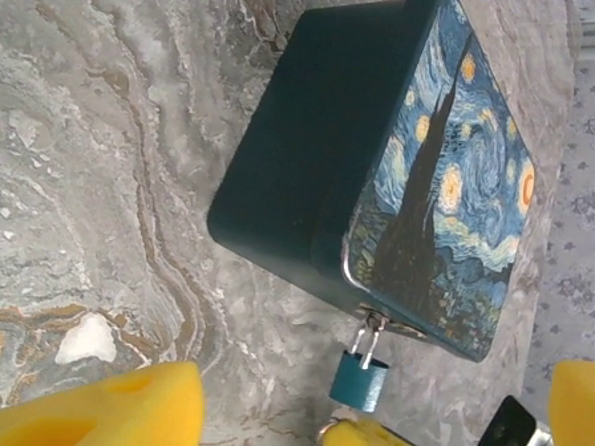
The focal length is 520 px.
Which is the closer one to the gripper tips, the starry-night box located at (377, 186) or the padlock?
The starry-night box

